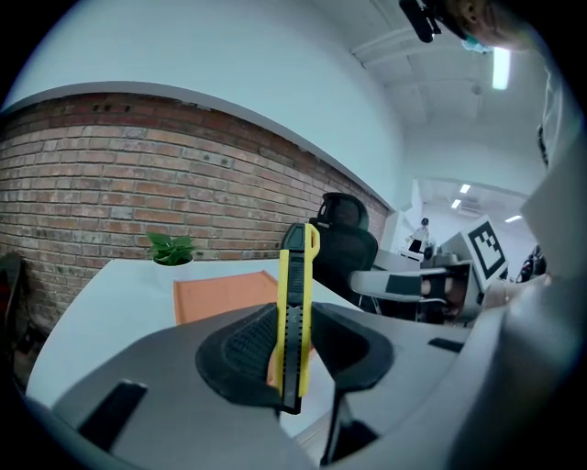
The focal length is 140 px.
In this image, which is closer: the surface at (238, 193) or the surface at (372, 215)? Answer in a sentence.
Pretty sure it's the surface at (238, 193).
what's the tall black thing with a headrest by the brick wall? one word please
chair
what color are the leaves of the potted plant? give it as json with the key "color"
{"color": "green"}
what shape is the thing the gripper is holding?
long and thin
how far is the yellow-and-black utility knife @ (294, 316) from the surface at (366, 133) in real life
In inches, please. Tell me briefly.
Somewhere around 61.1 in.
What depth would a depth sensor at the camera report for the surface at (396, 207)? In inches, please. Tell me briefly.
Depth: 78.9 in.
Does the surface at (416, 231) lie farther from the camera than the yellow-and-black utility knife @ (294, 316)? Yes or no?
yes
